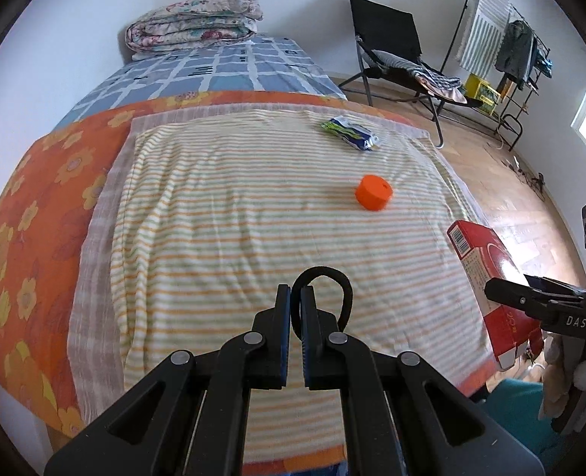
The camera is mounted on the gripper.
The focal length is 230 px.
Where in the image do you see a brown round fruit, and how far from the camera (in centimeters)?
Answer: Not in this picture.
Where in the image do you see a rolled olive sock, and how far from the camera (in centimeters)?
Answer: Can't see any rolled olive sock.
